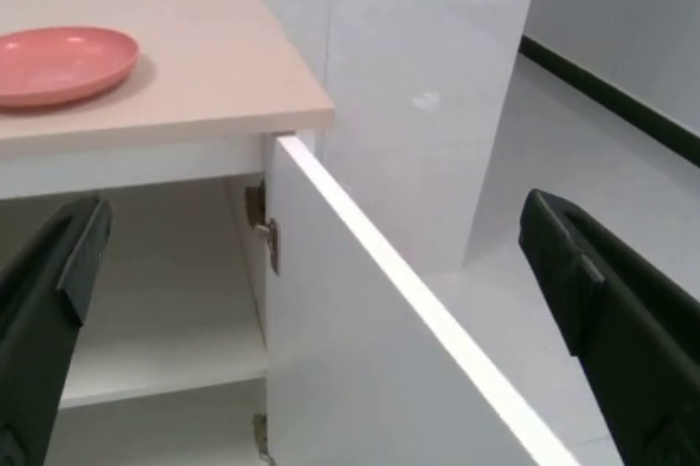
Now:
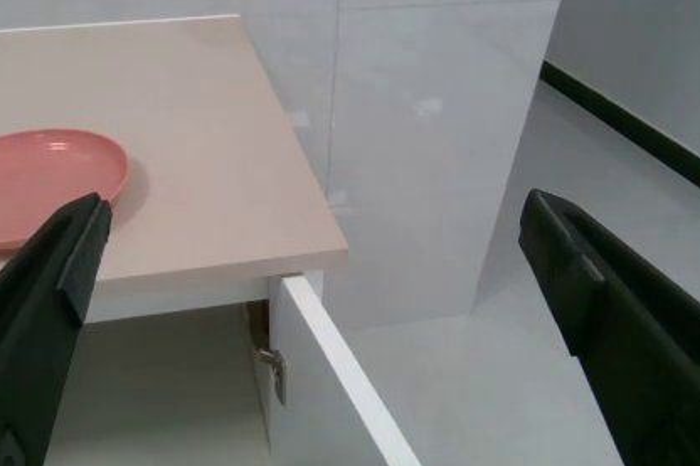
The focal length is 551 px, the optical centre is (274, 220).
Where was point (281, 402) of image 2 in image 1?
[276, 273]
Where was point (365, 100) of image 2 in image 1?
[359, 52]
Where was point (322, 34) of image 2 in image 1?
out of view
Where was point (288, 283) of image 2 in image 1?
[282, 141]
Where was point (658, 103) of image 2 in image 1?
[645, 77]
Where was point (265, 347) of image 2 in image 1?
[260, 221]
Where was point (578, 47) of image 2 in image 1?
[567, 28]
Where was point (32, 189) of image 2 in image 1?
[50, 72]
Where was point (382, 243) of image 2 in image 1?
[376, 198]
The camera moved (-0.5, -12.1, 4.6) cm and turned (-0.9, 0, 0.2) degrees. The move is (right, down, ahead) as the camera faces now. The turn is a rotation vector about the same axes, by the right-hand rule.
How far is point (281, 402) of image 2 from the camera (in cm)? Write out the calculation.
In image 1: (276, 273)
Lens distortion: small
With the camera's turn undone = (276, 273) rotated by (0.9, 0, -0.2) degrees = (276, 264)
Shift in y = 264 - 402 = -138 px
Pixels from centre = 264 - 220 = 44 px
Depth = (focal length × move down - pixels from centre × move ahead) / shift = (551 × (-12.1) - 44 × 4.6) / (-138) = (-6667.1 - 202.4) / (-138) = -6869.5 / (-138) = 49.8 cm
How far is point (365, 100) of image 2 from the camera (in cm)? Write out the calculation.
In image 1: (359, 52)
Lens distortion: small
With the camera's turn undone = (359, 52) rotated by (0.9, 0, -0.2) degrees = (359, 42)
Shift in y = 42 - 100 = -58 px
Pixels from centre = 42 - 220 = -178 px
Depth = (focal length × move down - pixels from centre × move ahead) / shift = (551 × (-12.1) - (-178) × 4.6) / (-58) = (-6667.1 - (-818.8)) / (-58) = -5848.3 / (-58) = 100.8 cm
